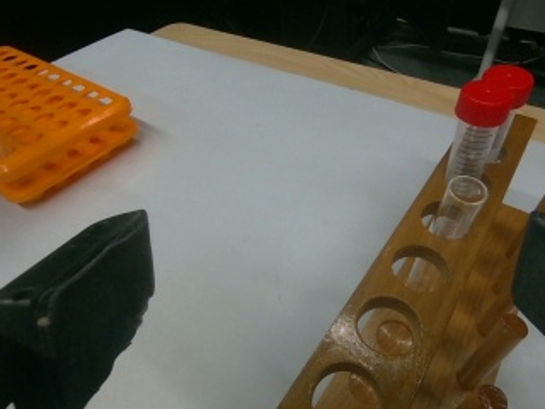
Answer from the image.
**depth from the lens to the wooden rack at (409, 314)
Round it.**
5 inches.

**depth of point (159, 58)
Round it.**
20 inches.

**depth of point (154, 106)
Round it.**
17 inches.

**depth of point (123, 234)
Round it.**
3 inches.

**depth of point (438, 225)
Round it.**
6 inches.

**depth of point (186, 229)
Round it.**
11 inches.

